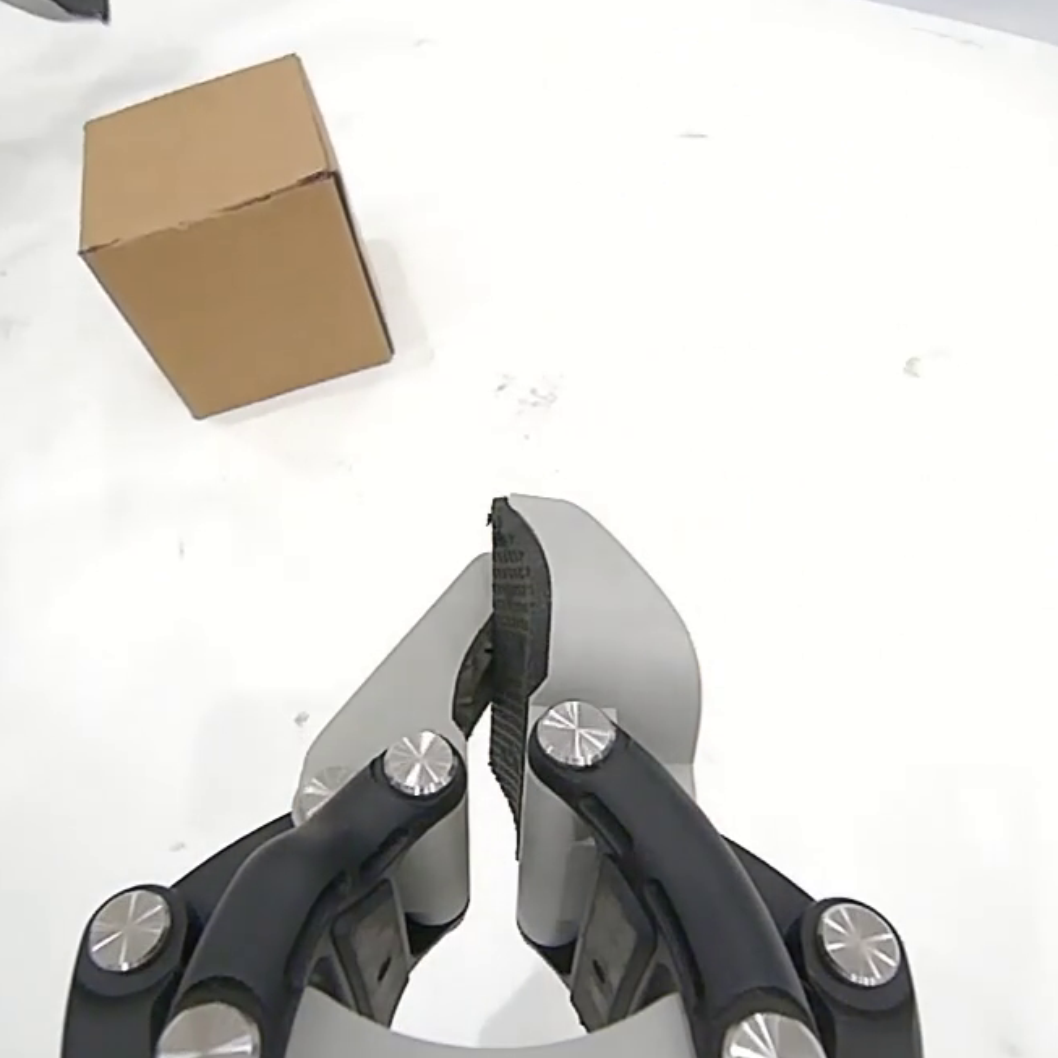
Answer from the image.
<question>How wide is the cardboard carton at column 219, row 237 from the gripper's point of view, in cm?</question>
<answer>approximately 8.1 centimeters</answer>
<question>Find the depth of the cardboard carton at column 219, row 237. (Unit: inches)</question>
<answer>approximately 9.6 inches</answer>
